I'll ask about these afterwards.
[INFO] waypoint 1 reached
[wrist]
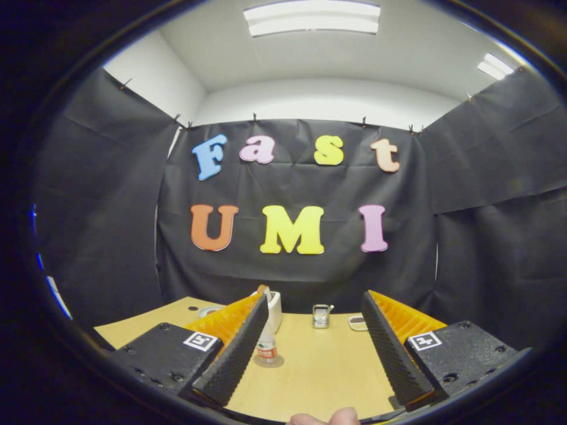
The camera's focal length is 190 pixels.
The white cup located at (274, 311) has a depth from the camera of 0.62 m.
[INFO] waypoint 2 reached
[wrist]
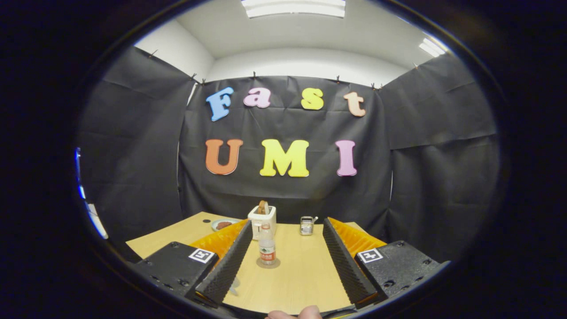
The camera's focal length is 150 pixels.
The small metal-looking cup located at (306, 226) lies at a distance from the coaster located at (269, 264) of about 0.33 m.
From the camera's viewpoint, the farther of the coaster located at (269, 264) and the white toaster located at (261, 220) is the white toaster.
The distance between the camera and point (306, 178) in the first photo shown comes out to 1.12 m.
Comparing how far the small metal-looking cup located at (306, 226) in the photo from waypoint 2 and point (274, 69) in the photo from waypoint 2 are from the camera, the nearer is the small metal-looking cup located at (306, 226) in the photo from waypoint 2.
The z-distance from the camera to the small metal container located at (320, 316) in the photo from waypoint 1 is 0.66 m.
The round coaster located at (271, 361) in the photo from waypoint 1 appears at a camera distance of 0.40 m.
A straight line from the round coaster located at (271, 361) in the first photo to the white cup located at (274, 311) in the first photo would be 0.24 m long.
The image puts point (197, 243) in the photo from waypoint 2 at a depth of 0.08 m.
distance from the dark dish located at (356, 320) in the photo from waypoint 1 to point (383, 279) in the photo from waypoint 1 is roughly 0.33 m
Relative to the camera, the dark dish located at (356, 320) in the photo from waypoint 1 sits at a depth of 0.65 m.
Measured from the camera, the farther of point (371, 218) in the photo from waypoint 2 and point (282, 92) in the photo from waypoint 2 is point (282, 92) in the photo from waypoint 2.
